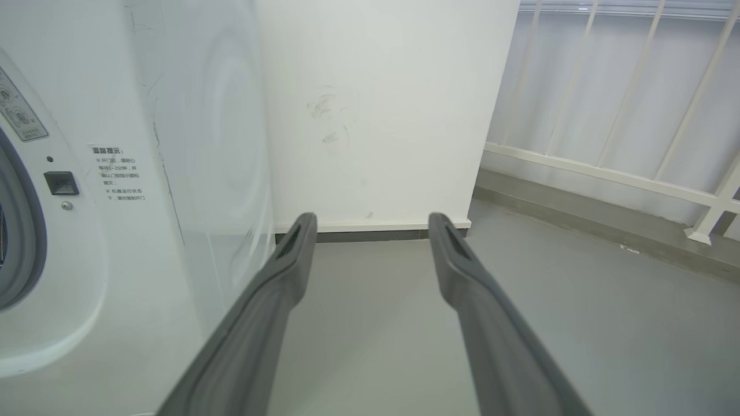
distance camera to the spot at x=572, y=52: 123.7 centimetres
the spot at x=285, y=284 z-depth: 8.8 centimetres
larger camera distance the spot at x=377, y=256 or the spot at x=251, y=141: the spot at x=377, y=256
the spot at x=584, y=136 distance from viewpoint: 133.8 centimetres
the spot at x=64, y=397 depth from viewpoint: 35.5 centimetres
camera-to-spot at x=265, y=202 distance: 74.5 centimetres
point-to-point distance the spot at x=572, y=52–the spot at x=584, y=136: 38.3 centimetres
